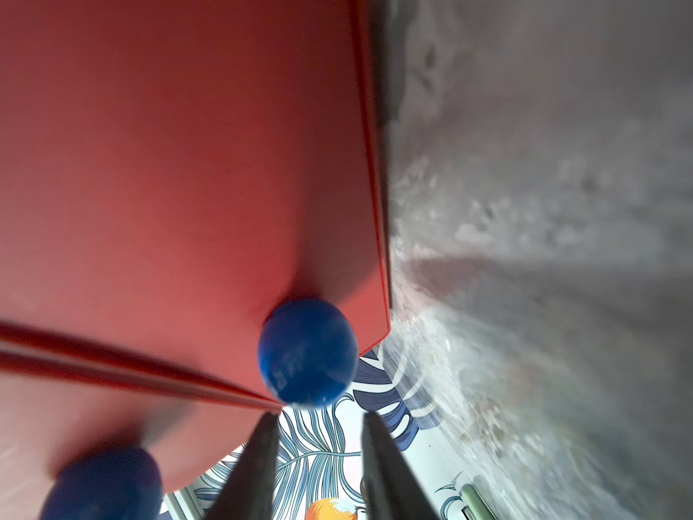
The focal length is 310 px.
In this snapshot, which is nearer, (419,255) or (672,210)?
(672,210)

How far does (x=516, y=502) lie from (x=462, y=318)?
0.116 m

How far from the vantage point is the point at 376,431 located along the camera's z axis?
0.087 meters

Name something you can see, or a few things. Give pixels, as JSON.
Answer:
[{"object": "bottom knob", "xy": [307, 351]}]

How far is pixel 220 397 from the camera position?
10.9 cm

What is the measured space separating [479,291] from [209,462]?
157 mm

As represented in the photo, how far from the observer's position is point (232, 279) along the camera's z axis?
7.2cm

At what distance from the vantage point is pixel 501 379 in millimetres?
87

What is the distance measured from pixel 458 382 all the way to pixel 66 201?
134 millimetres

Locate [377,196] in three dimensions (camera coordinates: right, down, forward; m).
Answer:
(0.008, -0.016, 0.084)

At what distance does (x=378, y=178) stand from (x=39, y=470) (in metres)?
0.114

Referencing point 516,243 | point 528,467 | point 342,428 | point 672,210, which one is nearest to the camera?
point 672,210

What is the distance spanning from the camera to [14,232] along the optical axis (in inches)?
1.53

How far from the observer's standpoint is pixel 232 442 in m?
0.151

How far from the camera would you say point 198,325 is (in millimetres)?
76

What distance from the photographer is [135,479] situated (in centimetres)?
8.4

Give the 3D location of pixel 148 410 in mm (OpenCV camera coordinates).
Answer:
(-57, 40, 85)

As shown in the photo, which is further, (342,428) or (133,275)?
(342,428)
